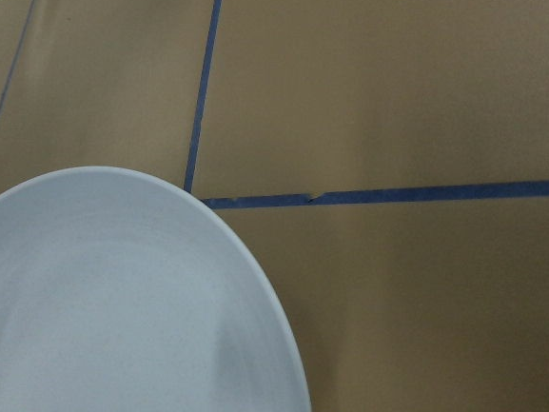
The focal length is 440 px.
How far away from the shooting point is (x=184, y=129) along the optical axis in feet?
1.437

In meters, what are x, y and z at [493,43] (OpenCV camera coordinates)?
(0.149, -0.111, 0.301)

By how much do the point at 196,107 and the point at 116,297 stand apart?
0.271 meters

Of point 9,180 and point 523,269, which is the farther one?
point 9,180

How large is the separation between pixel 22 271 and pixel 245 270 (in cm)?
11.4

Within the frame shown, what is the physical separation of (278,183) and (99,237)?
18.0 cm

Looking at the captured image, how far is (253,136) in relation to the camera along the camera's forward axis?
0.388 metres

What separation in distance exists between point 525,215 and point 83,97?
1.658 ft

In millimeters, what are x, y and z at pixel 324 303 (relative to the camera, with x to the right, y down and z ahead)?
(36, 69, 312)

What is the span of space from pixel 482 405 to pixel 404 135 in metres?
0.178

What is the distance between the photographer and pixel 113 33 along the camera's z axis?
1.828 ft

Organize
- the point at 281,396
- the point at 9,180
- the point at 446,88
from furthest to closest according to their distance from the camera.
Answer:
the point at 9,180 > the point at 446,88 > the point at 281,396

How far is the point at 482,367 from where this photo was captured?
253mm

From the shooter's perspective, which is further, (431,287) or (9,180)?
(9,180)

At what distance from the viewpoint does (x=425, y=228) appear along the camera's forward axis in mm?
290

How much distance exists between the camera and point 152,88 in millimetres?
484

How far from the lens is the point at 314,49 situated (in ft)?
1.243

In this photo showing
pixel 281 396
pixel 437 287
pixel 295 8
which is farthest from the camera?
pixel 295 8

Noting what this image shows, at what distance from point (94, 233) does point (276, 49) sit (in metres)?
0.265

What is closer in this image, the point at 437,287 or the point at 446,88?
the point at 437,287

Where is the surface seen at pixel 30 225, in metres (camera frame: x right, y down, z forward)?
(-0.115, 0.009, 0.206)

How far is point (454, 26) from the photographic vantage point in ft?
1.045

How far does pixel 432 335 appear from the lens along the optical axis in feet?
0.889
